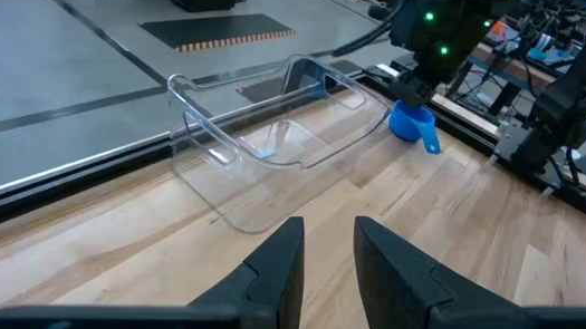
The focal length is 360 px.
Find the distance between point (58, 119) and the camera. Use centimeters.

173.1

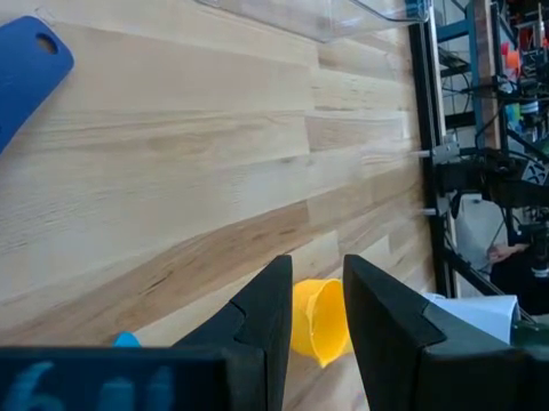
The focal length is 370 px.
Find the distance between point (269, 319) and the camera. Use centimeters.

6.7

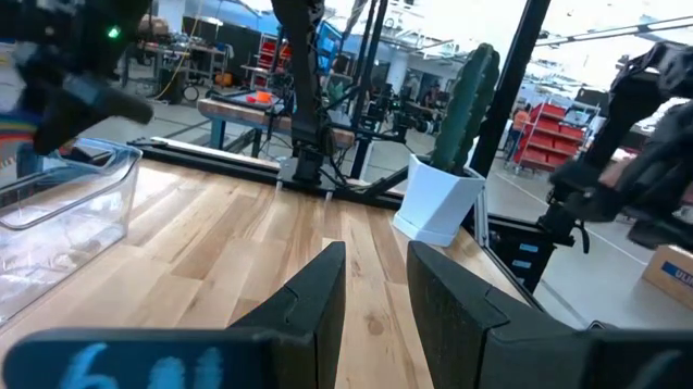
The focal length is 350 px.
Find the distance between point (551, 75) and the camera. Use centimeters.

469.0

